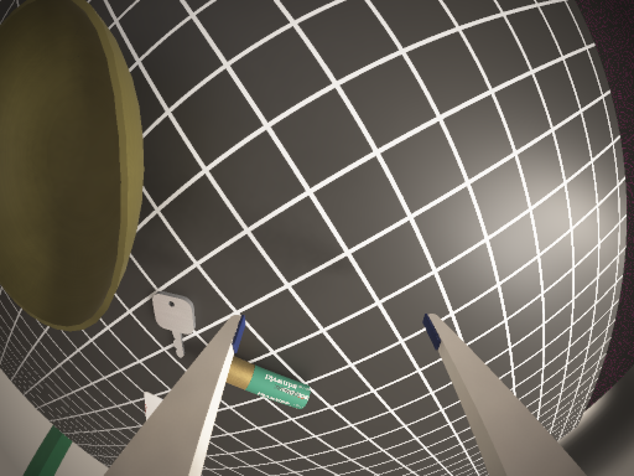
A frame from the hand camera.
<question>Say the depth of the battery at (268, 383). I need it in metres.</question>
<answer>0.153 metres.</answer>
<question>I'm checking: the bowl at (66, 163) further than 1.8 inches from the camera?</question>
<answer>Yes.</answer>
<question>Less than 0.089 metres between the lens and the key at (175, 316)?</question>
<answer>No.</answer>
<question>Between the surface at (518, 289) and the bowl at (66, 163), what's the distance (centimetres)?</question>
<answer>29.7 centimetres.</answer>
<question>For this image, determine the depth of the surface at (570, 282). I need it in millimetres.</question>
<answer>150 millimetres.</answer>
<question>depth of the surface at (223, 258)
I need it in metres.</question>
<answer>0.138 metres.</answer>
